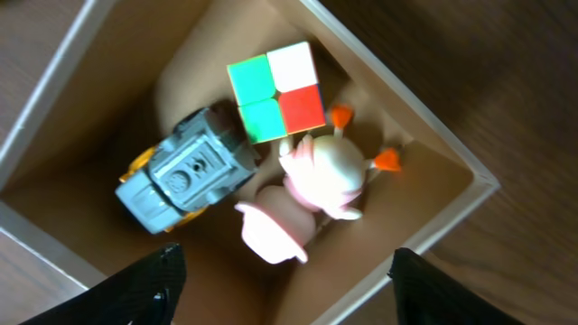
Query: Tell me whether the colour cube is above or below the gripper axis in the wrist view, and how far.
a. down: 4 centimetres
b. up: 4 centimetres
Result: b. up: 4 centimetres
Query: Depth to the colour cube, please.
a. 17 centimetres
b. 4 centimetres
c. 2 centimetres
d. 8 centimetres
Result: a. 17 centimetres
